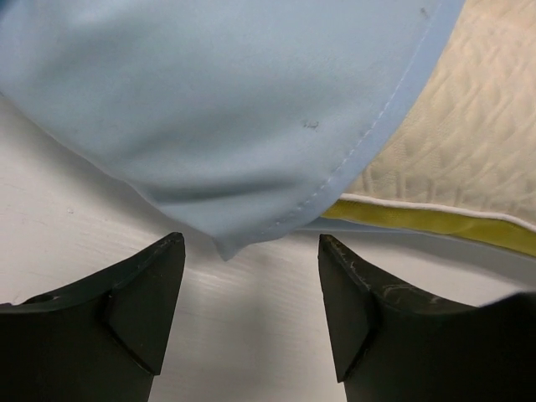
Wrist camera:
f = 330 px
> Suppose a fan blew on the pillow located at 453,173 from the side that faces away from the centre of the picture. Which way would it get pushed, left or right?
Left
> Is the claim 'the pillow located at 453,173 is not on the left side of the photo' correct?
Yes
